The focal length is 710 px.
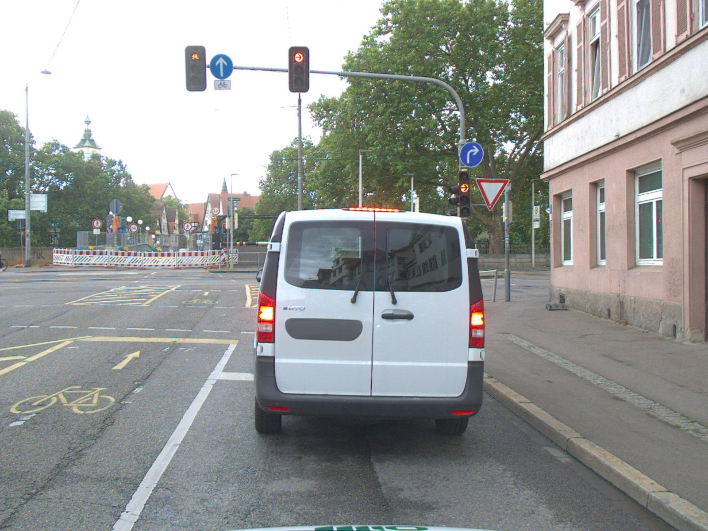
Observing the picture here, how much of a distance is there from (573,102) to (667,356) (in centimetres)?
872

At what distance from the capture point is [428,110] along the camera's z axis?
44.5m

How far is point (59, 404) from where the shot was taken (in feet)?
23.4

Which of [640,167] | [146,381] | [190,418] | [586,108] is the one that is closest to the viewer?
[190,418]

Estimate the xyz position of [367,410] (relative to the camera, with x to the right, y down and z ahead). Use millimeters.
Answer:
(102, 1035, 5356)

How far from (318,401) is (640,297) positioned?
10.1 m

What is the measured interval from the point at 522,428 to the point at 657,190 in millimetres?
8274

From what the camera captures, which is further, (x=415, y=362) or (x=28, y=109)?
(x=28, y=109)

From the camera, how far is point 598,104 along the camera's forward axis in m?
15.6

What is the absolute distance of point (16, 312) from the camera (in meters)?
15.7

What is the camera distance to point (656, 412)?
7118 millimetres

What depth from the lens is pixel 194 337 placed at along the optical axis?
12.2 m

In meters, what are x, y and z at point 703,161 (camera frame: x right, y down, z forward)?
(5.38, -1.53, 11.16)

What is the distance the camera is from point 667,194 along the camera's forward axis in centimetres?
1248

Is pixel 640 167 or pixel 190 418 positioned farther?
pixel 640 167

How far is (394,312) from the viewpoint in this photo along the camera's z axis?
5.44 m

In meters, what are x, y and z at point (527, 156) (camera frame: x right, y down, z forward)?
(12.70, -7.59, 52.62)

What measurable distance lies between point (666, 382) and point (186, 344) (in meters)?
7.00

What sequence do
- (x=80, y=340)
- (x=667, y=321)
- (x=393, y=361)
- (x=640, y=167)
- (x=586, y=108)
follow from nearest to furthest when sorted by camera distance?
(x=393, y=361) < (x=80, y=340) < (x=667, y=321) < (x=640, y=167) < (x=586, y=108)

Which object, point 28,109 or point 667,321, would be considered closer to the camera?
point 667,321

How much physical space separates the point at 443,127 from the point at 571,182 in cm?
2866

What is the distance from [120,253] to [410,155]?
1934 centimetres

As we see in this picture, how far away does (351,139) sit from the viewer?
146 ft
